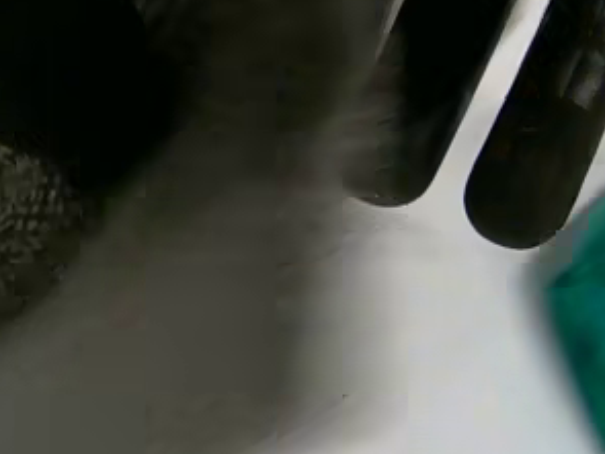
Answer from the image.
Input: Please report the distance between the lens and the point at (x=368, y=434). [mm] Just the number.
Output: 243
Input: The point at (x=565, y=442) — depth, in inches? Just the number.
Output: 11.7
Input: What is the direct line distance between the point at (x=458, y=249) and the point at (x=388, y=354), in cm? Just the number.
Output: 5.5
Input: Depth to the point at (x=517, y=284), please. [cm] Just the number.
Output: 30.7
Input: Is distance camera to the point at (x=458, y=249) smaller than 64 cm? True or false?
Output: true
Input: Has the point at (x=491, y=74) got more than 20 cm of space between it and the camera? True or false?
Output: true
